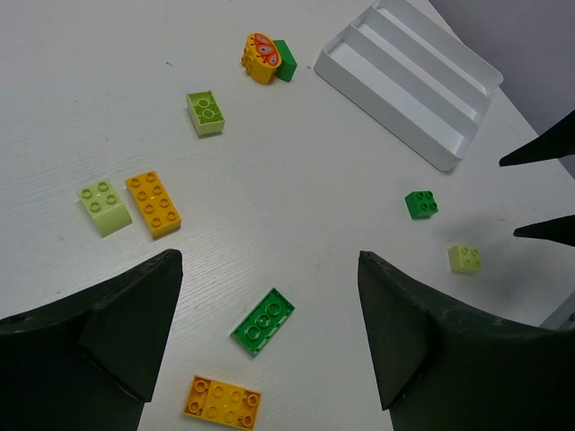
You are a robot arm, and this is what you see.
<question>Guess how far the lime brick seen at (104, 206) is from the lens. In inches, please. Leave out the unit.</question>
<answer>13.3</answer>
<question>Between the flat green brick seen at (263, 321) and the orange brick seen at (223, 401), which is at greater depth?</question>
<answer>flat green brick</answer>
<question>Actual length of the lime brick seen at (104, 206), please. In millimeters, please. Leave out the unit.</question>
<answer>50</answer>
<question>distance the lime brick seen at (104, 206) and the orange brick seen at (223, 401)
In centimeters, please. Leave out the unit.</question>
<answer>21.2</answer>
